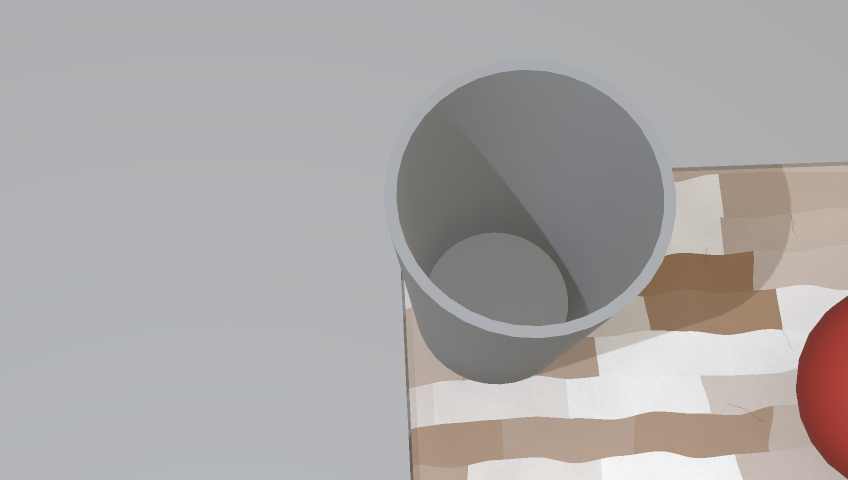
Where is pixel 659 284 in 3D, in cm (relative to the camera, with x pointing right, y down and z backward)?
(7.5, 1.4, -52.2)

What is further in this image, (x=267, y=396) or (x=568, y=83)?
(x=267, y=396)

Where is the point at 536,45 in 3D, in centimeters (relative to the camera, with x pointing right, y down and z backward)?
(10.4, -18.0, -152.6)

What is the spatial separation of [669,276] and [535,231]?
47mm

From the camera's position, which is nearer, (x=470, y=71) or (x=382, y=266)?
(x=470, y=71)

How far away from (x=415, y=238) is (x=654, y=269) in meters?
0.086

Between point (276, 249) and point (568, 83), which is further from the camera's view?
point (276, 249)

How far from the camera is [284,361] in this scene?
4.709ft

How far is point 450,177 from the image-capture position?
0.466 metres

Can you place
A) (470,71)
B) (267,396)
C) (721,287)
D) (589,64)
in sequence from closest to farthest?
(470,71)
(721,287)
(267,396)
(589,64)

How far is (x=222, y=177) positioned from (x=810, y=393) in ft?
3.446

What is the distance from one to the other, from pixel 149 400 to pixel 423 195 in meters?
1.006

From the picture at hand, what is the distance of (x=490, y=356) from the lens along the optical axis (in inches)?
17.51

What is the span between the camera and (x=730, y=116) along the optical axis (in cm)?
151.3

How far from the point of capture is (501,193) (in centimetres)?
49.2

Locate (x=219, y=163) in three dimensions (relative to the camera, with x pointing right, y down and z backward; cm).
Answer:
(-18.4, -6.9, -148.4)

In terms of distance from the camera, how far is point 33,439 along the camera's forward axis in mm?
1409

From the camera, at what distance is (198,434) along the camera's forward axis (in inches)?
55.71

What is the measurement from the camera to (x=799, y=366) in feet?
1.601

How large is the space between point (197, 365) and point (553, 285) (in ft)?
3.118

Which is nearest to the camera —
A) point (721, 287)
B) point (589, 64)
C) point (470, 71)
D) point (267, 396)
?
point (470, 71)

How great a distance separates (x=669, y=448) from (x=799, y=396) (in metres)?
0.045

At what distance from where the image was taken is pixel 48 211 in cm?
146.6
